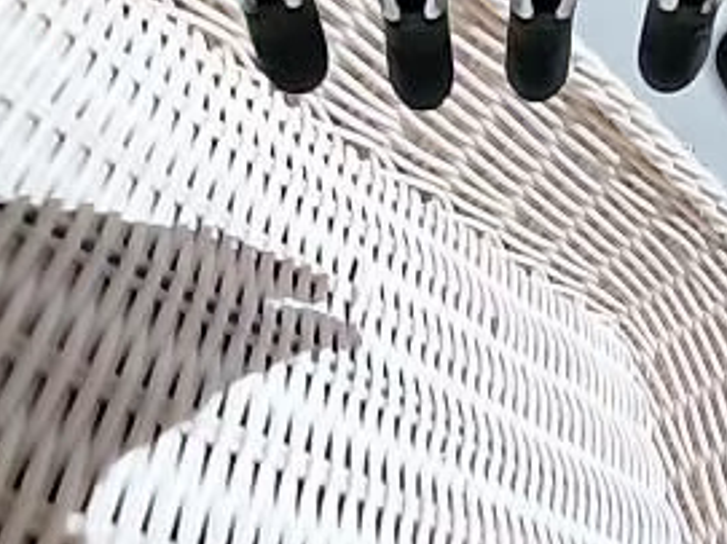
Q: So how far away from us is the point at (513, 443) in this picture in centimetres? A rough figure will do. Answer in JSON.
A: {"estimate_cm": 23}
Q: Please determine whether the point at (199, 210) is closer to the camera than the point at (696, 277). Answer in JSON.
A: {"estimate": true}
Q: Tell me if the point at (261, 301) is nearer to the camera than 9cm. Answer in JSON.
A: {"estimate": false}
